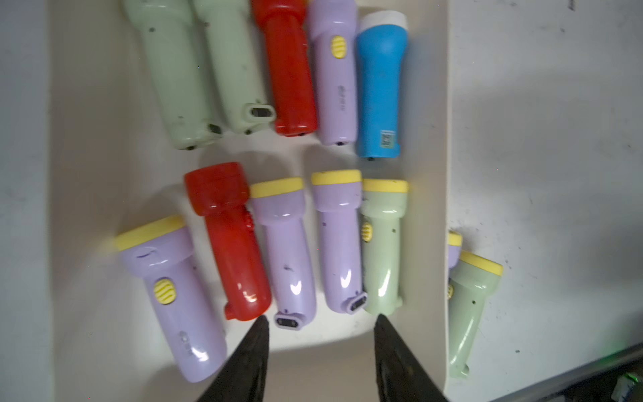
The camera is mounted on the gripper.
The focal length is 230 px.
Viewing this photo the right way up, on which side of the red flashlight near <215, 185> does the lilac flashlight near <338, 185> appear: left or right?
[A] right
[B] left
Answer: A
Suppose the lilac flashlight near <338, 185> is pushed on its left side, camera view. Does it slide toward the red flashlight near <215, 185>?
[A] yes
[B] no
Answer: B
